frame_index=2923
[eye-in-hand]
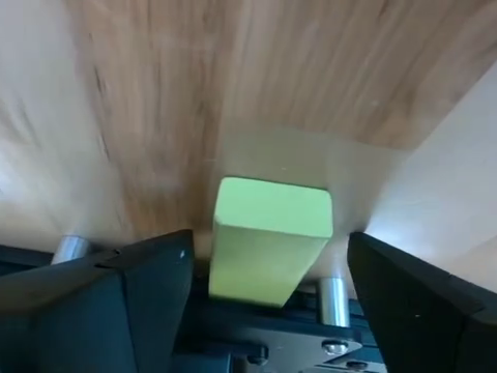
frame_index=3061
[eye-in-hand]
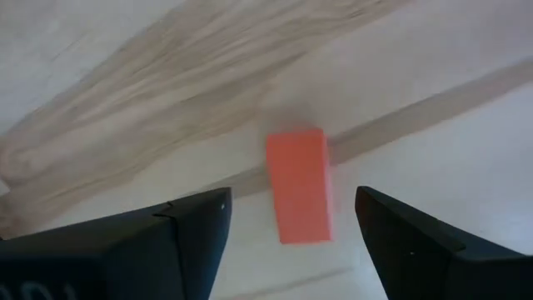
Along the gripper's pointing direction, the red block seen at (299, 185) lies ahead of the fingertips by three centimetres.
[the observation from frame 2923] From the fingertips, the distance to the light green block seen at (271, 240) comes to two centimetres.
